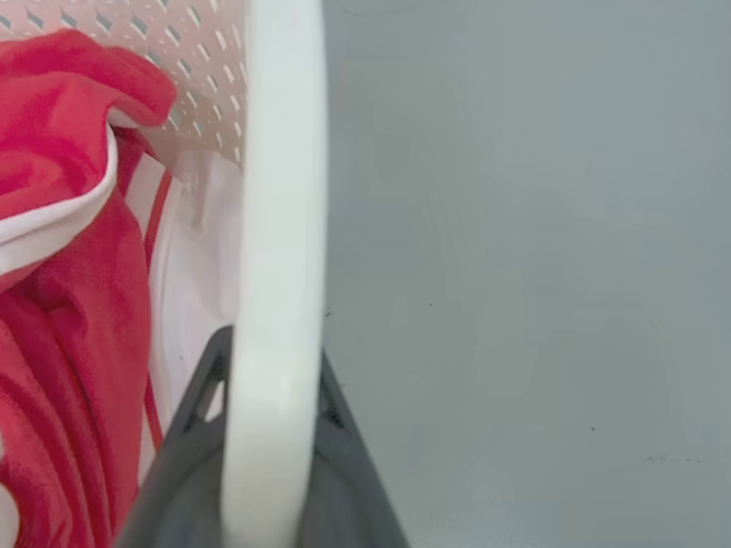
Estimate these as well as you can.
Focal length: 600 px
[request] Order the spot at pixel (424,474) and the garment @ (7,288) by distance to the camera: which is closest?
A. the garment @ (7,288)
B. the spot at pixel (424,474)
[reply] A
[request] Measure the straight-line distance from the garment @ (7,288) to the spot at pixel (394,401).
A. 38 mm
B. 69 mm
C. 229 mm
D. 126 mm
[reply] C
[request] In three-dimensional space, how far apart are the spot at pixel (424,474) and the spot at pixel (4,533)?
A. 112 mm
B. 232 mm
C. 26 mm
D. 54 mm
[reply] B
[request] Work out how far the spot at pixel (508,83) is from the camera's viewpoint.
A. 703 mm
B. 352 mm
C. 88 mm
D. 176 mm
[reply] B
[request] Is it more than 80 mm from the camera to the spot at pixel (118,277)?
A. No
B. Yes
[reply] B
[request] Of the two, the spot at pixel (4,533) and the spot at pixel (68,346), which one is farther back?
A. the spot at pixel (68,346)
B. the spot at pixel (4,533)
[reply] A
